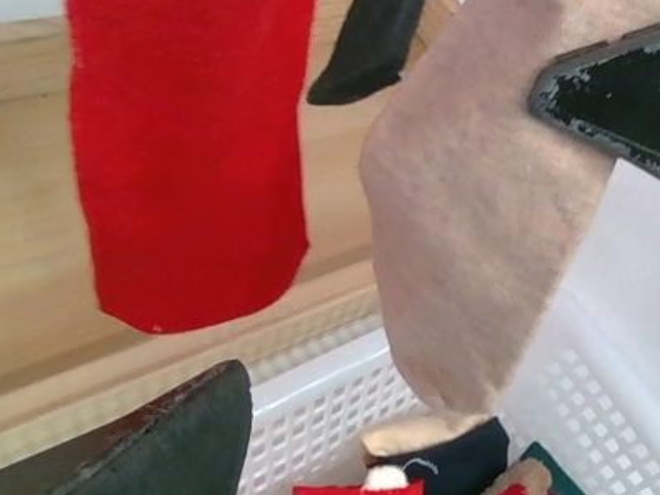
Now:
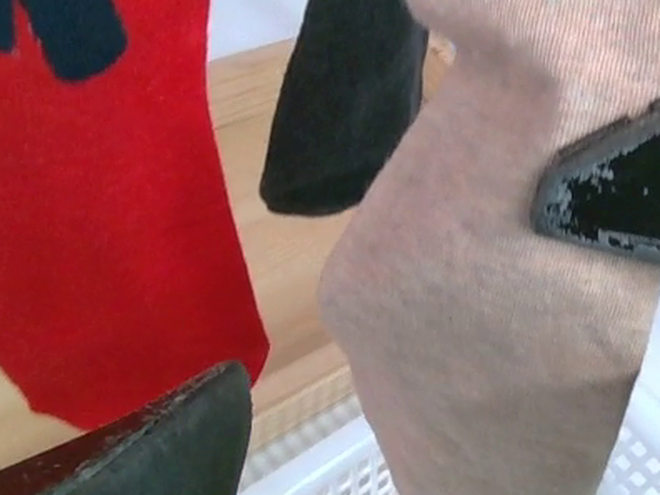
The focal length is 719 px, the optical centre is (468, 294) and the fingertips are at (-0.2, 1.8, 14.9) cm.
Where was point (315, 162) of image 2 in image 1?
[365, 58]
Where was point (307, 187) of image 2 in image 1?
[350, 80]
